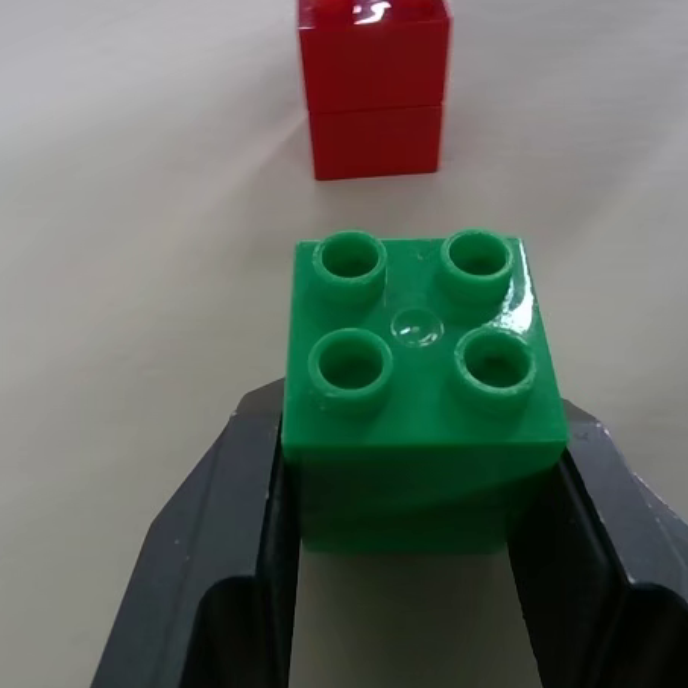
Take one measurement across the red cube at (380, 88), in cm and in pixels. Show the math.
Real span ≈ 3.1 cm
Endpoints: (304, 88), (444, 88)
Span in the image = 444 − 304 = 140 px
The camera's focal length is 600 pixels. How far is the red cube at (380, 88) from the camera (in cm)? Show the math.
Depth = focal length × real span / span in the image = 600 × 3.1 / 140 = 13.3 cm
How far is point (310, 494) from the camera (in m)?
0.075
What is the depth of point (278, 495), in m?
0.065
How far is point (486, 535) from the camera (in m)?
0.081
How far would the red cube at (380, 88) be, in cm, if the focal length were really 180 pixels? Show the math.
Depth = focal length × real span / span in the image = 180 × 3.1 / 140 = 4.0 cm
